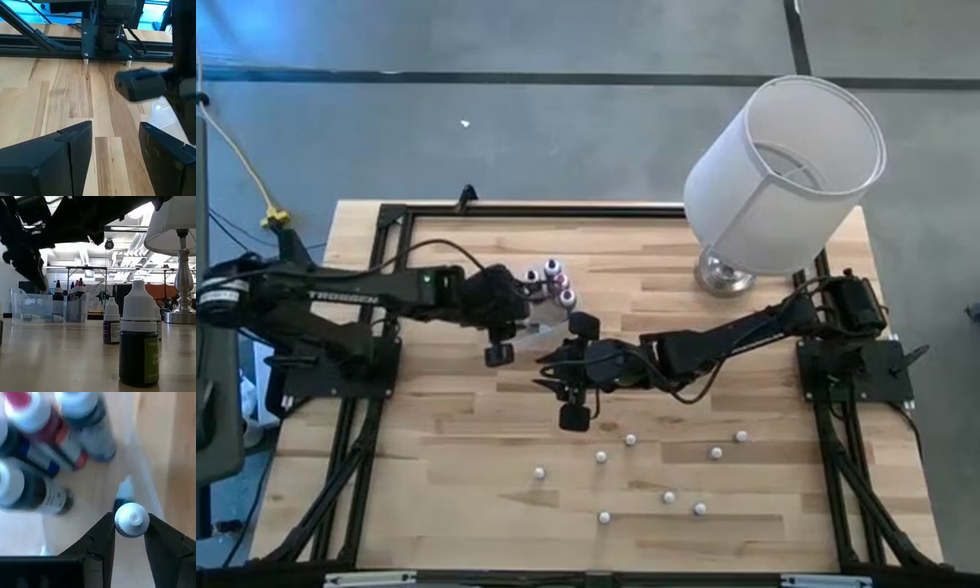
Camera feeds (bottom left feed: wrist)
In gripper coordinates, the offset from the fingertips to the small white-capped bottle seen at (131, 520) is 0.003 m to the left, 0.014 m up and 0.021 m back.
